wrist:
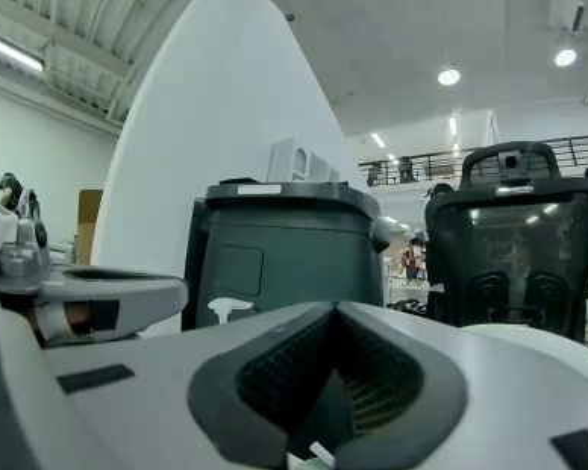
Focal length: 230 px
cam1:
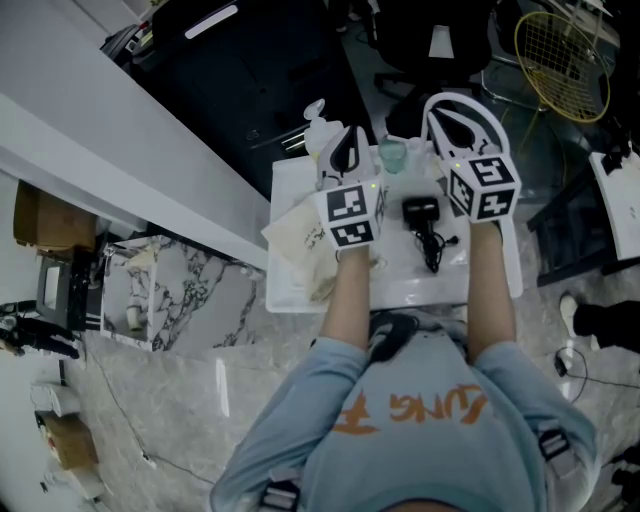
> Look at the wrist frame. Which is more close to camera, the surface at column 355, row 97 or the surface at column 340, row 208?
the surface at column 340, row 208
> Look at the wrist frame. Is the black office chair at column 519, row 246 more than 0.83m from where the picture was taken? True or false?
false
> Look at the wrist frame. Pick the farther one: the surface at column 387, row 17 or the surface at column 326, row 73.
the surface at column 326, row 73
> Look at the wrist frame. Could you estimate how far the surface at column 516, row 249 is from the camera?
approx. 0.45m
